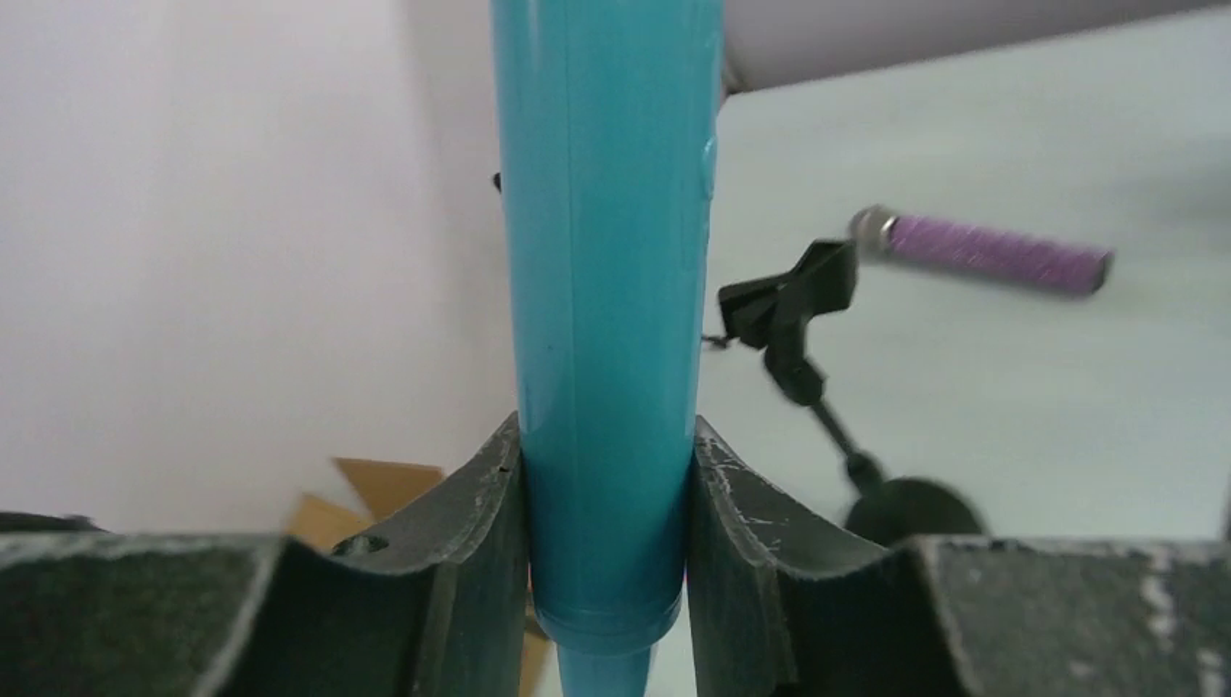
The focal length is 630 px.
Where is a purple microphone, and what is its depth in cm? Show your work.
Pixel: (1061, 267)
Opposite edges: (849, 226), (1106, 275)
Span in pixels = √((1106 - 849)² + (275 - 226)²) = 262 px
Actual span ≈ 23.4 cm
Distance from the camera = focal length · actual span / span in pixels = 630 · 23.4 / 262 = 56.3 cm
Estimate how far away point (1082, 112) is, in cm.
64.0
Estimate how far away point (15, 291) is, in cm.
53.4
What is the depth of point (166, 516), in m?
0.63
